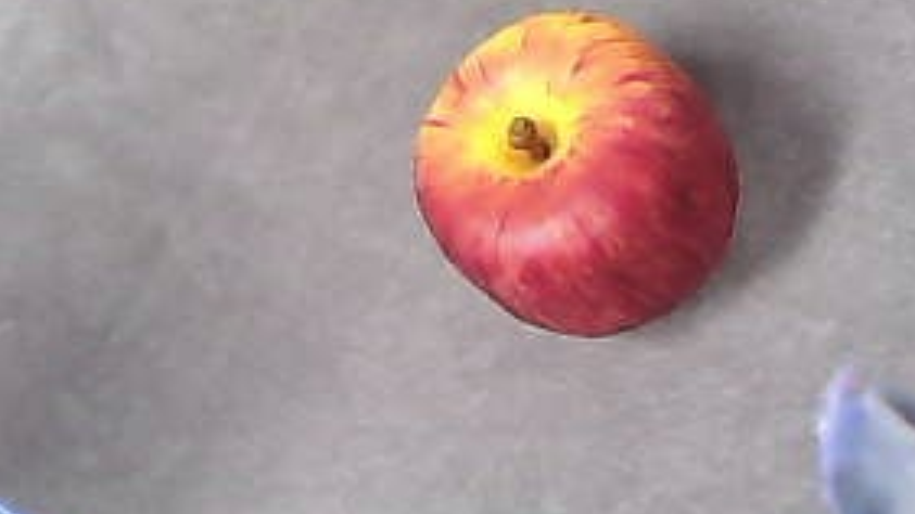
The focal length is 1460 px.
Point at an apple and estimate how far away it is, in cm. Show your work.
Location: (577, 170)
Opposite edges: (463, 61), (696, 294)
Size in the image = sqrt((696 - 463)^2 + (294 - 61)^2) = 330 px
True size: about 7.4 cm
Distance = focal length * true size / size in the image = 1460 * 7.4 / 330 = 32.7 cm
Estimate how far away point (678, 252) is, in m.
0.320
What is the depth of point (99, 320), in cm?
43.2
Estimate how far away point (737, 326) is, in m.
0.354
